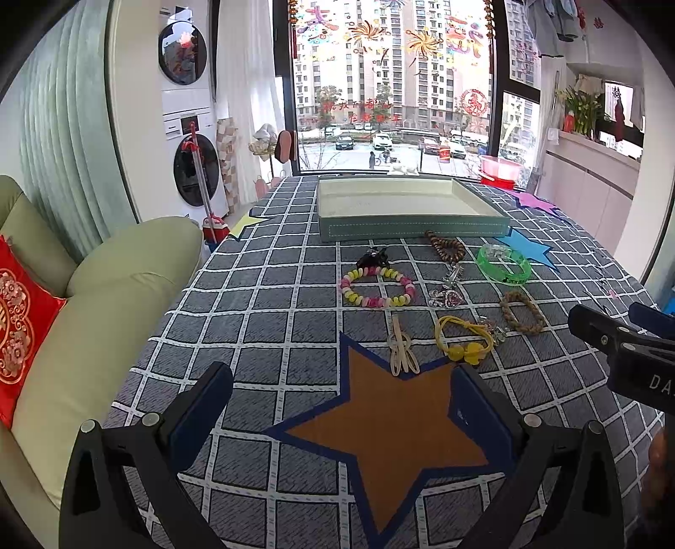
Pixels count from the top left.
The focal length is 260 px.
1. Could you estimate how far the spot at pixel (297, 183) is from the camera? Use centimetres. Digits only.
56.3
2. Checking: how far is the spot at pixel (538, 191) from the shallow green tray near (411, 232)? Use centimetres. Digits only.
230.1
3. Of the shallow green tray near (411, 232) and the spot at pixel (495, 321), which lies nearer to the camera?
spot at pixel (495, 321)
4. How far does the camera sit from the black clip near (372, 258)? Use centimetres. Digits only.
28.1
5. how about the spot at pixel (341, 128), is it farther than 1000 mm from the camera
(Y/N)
Y
